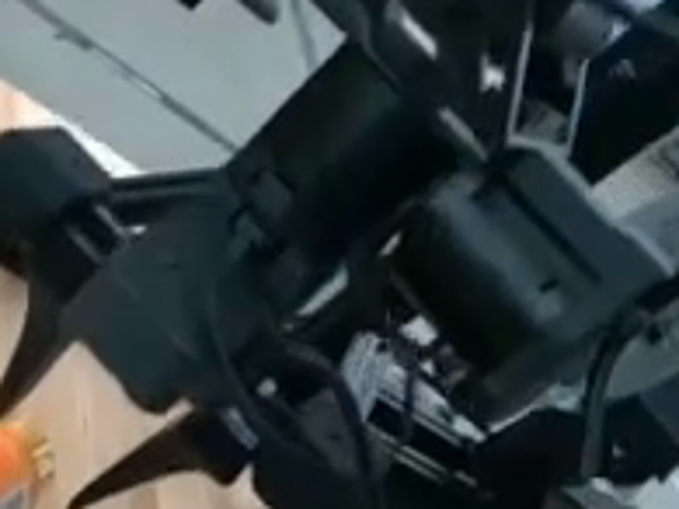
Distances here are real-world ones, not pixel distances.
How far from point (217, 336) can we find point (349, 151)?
0.076 meters

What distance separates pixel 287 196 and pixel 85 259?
0.078 m

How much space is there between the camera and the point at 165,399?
353 millimetres

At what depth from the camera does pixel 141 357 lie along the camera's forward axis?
13.76 inches

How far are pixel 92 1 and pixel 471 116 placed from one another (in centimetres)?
291.0

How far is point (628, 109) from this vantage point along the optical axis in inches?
24.67

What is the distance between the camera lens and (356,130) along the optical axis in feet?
1.251

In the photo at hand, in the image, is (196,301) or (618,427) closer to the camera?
(196,301)

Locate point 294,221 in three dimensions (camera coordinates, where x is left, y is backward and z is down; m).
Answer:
(0.017, -0.387, -0.011)

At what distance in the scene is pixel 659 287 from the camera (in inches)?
14.89

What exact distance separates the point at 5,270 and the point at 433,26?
328 millimetres

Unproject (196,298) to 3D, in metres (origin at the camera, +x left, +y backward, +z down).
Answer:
(0.047, -0.364, 0.014)

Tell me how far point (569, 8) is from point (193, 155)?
8.820ft

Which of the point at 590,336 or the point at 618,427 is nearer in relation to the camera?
the point at 590,336

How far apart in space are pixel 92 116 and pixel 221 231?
239.2cm

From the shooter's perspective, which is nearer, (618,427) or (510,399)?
(510,399)

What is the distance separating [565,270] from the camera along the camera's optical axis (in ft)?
1.210

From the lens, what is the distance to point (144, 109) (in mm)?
2947

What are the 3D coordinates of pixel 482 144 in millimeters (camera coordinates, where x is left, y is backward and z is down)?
(-42, -371, -34)

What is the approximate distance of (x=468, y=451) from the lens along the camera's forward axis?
2.912 feet

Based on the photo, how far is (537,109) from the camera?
382 mm
